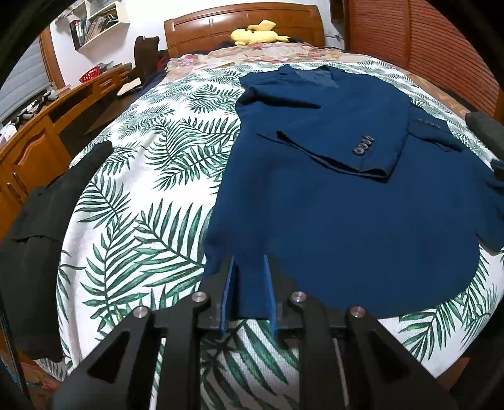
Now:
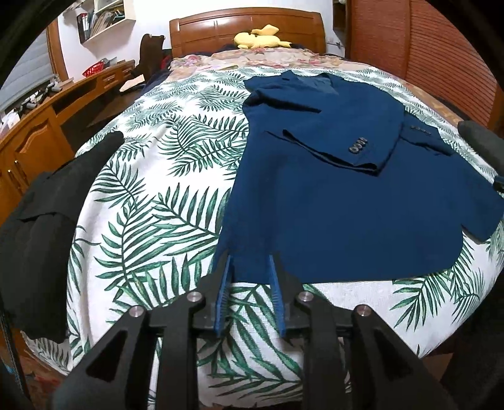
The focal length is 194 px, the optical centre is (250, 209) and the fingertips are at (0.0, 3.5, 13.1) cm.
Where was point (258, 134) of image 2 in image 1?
[250, 136]
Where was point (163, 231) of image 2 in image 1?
[143, 257]
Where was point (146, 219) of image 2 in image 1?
[128, 242]
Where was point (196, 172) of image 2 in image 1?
[182, 185]
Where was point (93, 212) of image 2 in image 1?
[77, 234]
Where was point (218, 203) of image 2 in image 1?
[201, 224]
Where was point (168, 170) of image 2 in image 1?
[154, 182]
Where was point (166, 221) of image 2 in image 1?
[147, 245]
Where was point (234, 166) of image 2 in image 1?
[222, 175]
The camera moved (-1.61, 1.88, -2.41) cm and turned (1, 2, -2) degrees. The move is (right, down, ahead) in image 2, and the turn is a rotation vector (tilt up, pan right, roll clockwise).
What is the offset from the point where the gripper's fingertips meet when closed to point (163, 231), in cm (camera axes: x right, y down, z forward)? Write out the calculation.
Same point in image 1: (143, 257)
Lens distortion: too large to triangulate
Depth by eye ~ 15.8 cm
Right of the camera ~ -7.7 cm
Down from the camera ~ 1.9 cm
Offset = (right, down, depth) - fingertips = (-7.7, 1.9, 15.8) - (0.0, 3.5, 13.1) = (-7.7, -1.6, 2.7) cm
Between the fingers? no
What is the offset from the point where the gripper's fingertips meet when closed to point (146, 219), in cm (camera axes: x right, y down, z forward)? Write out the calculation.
Same point in image 1: (128, 242)
Lens distortion: too large to triangulate
Depth by eye ~ 17.0 cm
Right of the camera ~ -10.2 cm
Down from the camera ~ 0.9 cm
Offset = (right, down, depth) - fingertips = (-10.2, 0.9, 17.0) - (0.0, 3.5, 13.1) = (-10.2, -2.6, 3.9) cm
Between the fingers? no
